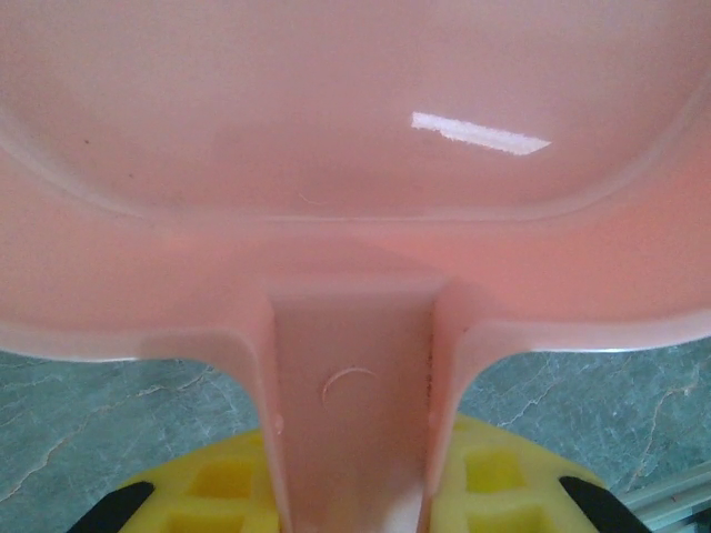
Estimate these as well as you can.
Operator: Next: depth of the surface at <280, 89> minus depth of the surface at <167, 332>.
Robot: 2.3 centimetres
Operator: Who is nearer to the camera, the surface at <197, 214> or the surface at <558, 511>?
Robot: the surface at <558, 511>
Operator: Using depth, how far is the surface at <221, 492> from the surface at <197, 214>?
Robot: 4.6 centimetres
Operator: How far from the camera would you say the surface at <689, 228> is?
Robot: 6.5 centimetres
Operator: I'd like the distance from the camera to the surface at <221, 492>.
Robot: 6.9 centimetres
